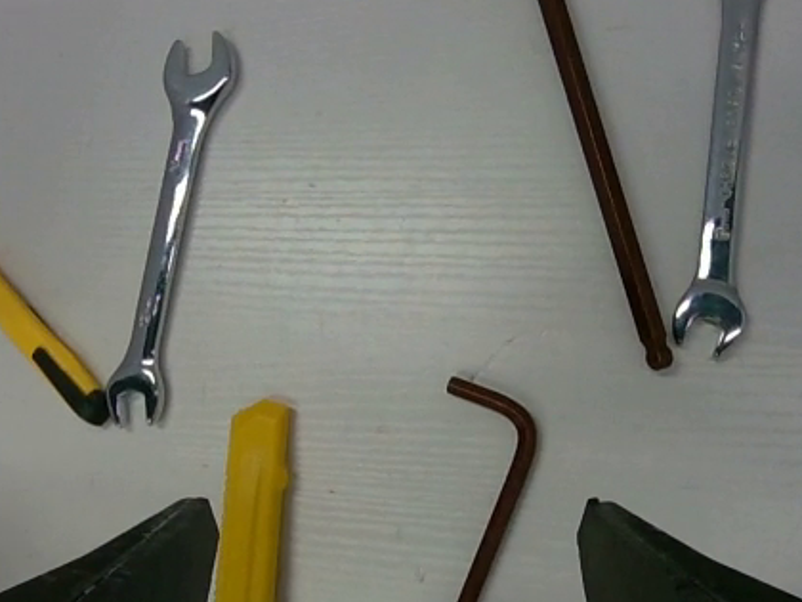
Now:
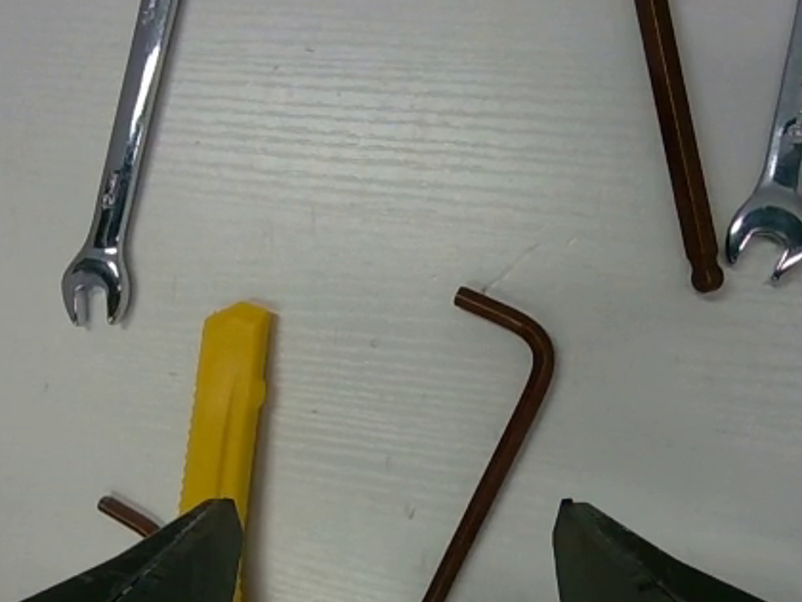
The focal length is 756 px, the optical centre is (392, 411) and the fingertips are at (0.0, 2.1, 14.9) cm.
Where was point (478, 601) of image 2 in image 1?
out of view
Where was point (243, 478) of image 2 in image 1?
[271, 553]
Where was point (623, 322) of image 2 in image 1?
[592, 398]
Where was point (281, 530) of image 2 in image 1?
[307, 599]
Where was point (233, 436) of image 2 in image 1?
[261, 516]
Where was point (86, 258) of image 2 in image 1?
[126, 369]
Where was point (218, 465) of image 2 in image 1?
[249, 542]
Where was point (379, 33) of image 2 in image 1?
[369, 169]
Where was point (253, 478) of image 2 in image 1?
[280, 553]
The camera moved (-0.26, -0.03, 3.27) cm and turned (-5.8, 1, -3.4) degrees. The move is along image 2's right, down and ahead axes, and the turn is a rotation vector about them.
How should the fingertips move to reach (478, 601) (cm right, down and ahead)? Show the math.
Same point in image 1: out of view, so can't triangulate
Estimated depth ≈ 21.9 cm
Right of the camera = (x − centre x) × depth / focal length = (478 − 392) × 21.9 / 756 = 2.5 cm
Down from the camera = (y − centre y) × depth / focal length = (601 − 411) × 21.9 / 756 = 5.5 cm
Offset = (right, down, depth) − fingertips = (2.5, 5.5, 21.9) − (0.0, 2.1, 14.9) = (2.5, 3.4, 7.0) cm
Between the fingers? no
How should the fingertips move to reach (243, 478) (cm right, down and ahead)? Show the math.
Same point in image 1: (271, 553)
Lens distortion: small, but the shift is too small to rely on once the turn is undone
Estimated depth ≈ 23.1 cm
Right of the camera = (x − centre x) × depth / focal length = (243 − 392) × 23.1 / 756 = -4.6 cm
Down from the camera = (y − centre y) × depth / focal length = (478 − 411) × 23.1 / 756 = 2.0 cm
Offset = (right, down, depth) − fingertips = (-4.6, 2.0, 23.1) − (0.0, 2.1, 14.9) = (-4.6, -0.1, 8.2) cm
Between the fingers? no
